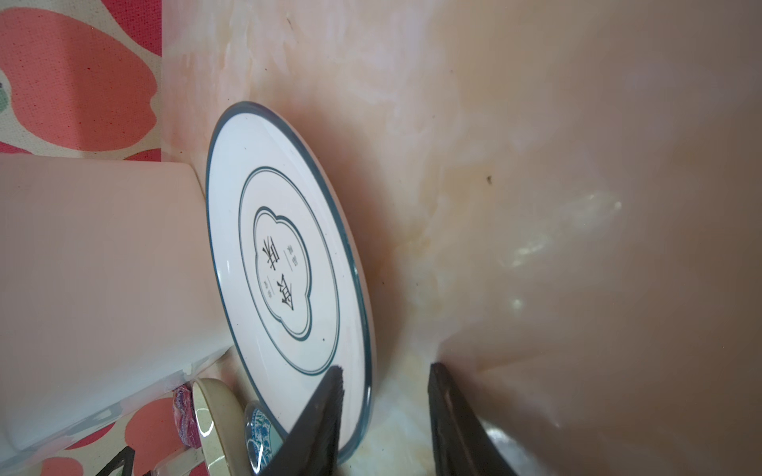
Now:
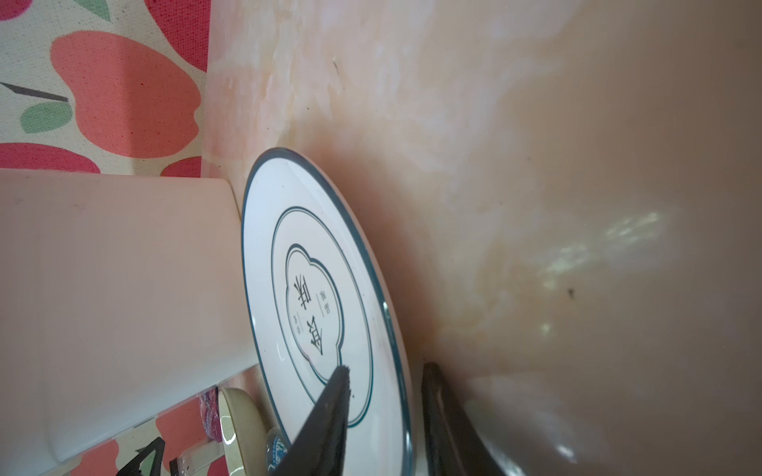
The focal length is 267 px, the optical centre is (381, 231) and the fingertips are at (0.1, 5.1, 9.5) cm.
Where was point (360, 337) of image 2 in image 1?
[326, 278]
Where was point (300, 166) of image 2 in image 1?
[261, 117]
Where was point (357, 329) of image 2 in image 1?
[323, 272]
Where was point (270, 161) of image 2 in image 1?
[232, 119]
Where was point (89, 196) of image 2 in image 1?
[35, 176]
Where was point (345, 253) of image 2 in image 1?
[308, 199]
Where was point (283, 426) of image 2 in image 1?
[262, 396]
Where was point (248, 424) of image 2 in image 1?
[225, 408]
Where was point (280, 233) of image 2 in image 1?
[246, 199]
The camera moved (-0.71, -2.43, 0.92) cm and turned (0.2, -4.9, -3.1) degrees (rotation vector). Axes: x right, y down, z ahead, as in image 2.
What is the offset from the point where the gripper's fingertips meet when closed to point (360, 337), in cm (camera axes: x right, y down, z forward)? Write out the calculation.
Same point in image 1: (326, 278)
Lens distortion: small
Without the rotation = (326, 278) rotated by (-0.2, 4.9, 3.1) degrees = (347, 276)
Parallax in y = 276 - 337 = -61 px
Pixels from centre = 276 - 231 = 45 px
Depth = (focal length * move down - pixels from centre * move ahead) / parallax = (267 * (-2.43) - 45 * 0.92) / (-61) = (-648.81 - 41.4) / (-61) = -690.21 / (-61) = 11.3 cm
Right of the camera: about -0.9 cm
Down from the camera: about 4.2 cm
Offset = (right, down, depth) - fingertips = (-0.9, 4.2, 11.3) - (0.1, 5.1, 9.5) = (-1.0, -0.9, 1.8) cm
Would the fingertips close on that exact spot? no
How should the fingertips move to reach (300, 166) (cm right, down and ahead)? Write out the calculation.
Same point in image 1: (261, 117)
Lens distortion: small
Without the rotation = (261, 117) rotated by (-0.2, 4.9, 3.1) degrees = (294, 116)
Parallax in y = 116 - 166 = -50 px
Pixels from centre = 116 - 231 = -115 px
Depth = (focal length * move down - pixels from centre * move ahead) / parallax = (267 * (-2.43) - (-115) * 0.92) / (-50) = (-648.81 - (-105.8)) / (-50) = -543.01 / (-50) = 10.9 cm
Right of the camera: about -3.3 cm
Down from the camera: about -2.5 cm
Offset = (right, down, depth) - fingertips = (-3.3, -2.5, 10.9) - (0.1, 5.1, 9.5) = (-3.4, -7.6, 1.4) cm
Would the fingertips close on that exact spot? no
